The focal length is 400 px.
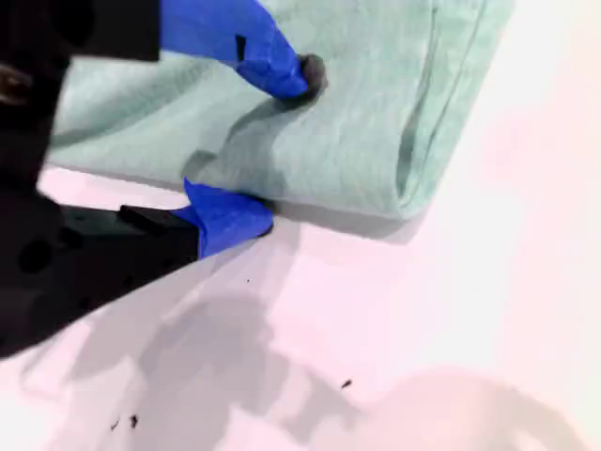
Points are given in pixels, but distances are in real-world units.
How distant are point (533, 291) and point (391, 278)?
0.038 m

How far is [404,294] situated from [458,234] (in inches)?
1.00

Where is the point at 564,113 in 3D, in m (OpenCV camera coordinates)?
(0.071, -0.034, 0.121)

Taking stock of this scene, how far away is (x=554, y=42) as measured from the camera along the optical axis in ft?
0.423

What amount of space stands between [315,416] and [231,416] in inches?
1.09

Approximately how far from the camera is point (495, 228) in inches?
4.62

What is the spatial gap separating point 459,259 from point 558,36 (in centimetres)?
8.4

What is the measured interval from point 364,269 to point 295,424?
2.09 inches

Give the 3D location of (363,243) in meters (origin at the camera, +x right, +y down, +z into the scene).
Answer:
(0.014, 0.009, 0.130)

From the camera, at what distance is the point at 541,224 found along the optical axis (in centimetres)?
11.3

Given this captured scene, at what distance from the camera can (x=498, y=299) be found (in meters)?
0.111

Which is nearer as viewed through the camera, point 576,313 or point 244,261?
point 576,313

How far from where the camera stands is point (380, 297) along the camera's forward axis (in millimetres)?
123

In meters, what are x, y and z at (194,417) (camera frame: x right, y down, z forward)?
(-0.040, 0.070, 0.131)

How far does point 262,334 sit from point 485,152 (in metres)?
0.095

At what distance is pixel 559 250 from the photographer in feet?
0.360

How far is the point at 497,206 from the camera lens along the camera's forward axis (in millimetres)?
119

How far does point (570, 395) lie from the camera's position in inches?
3.89

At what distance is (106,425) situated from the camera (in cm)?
14.2
